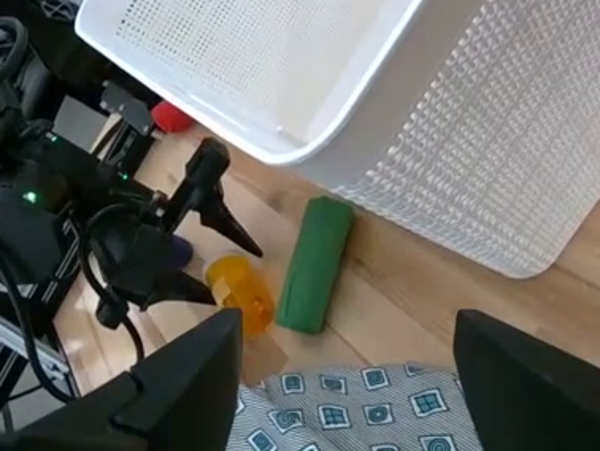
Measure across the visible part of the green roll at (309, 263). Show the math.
True size ≈ 3.6 cm
Endpoints: (292, 258), (336, 271)
Apparent size = sqrt((336 - 292)^2 + (271 - 258)^2) = 46 px
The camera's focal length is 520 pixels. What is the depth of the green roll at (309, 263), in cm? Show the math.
Depth = focal length * true size / apparent size = 520 * 3.6 / 46 = 40.7 cm
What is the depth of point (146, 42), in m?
0.385
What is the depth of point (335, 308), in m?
0.407
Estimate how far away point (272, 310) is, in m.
0.446
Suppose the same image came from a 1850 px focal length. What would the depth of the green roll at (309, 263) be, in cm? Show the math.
Depth = focal length * true size / apparent size = 1850 * 3.6 / 46 = 144.8 cm
